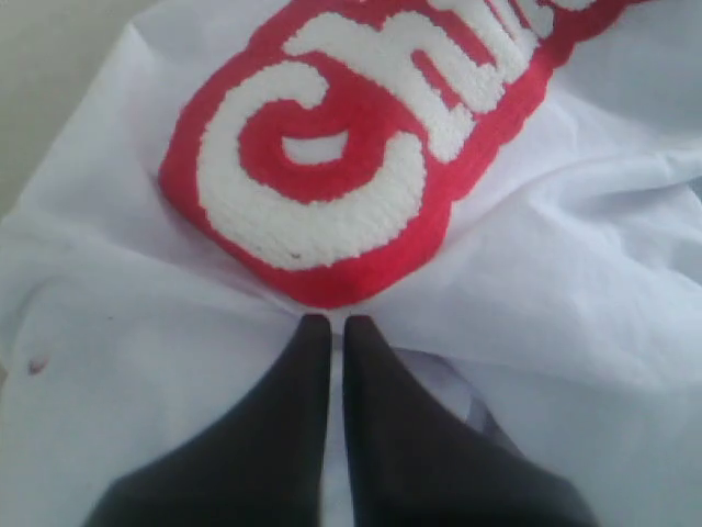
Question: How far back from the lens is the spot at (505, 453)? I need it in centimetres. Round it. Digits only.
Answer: 7

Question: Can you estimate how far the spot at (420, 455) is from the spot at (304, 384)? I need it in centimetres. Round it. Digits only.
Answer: 3

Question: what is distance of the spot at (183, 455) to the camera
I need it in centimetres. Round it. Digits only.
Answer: 6

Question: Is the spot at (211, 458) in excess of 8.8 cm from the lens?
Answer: no

